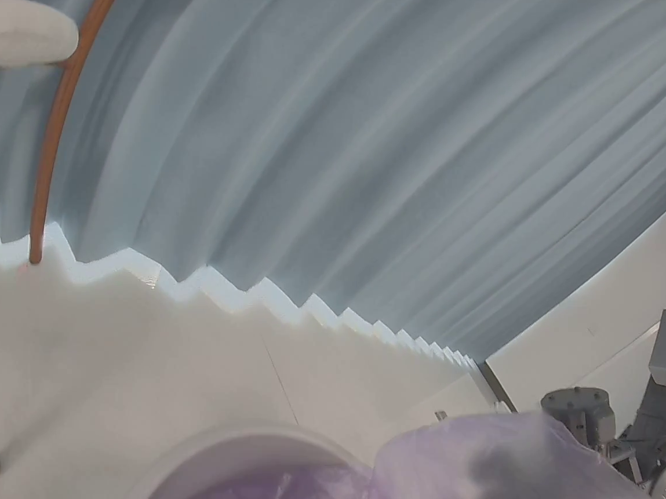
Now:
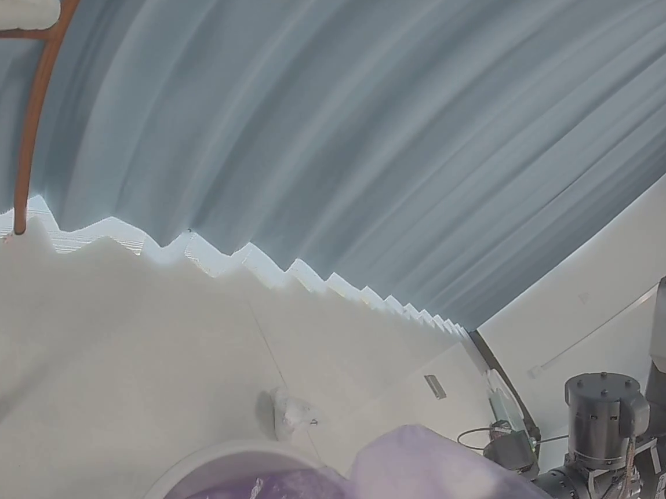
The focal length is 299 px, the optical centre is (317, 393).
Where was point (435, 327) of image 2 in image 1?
[444, 360]
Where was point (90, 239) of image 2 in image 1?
[106, 271]
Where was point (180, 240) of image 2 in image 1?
[197, 275]
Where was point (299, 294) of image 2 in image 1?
[313, 330]
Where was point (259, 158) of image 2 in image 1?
[279, 196]
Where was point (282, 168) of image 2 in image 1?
[302, 207]
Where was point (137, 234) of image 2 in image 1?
[152, 267]
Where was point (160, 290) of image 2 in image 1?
[176, 326]
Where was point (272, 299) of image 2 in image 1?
[286, 336]
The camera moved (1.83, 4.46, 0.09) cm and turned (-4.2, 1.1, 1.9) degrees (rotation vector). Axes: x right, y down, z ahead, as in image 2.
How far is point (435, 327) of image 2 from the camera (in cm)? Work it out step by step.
In image 1: (444, 360)
Lens distortion: too large to triangulate
Estimated depth ≈ 171.0 cm
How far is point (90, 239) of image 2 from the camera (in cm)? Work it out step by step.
In image 1: (106, 271)
Lens distortion: too large to triangulate
Estimated depth ≈ 50.3 cm
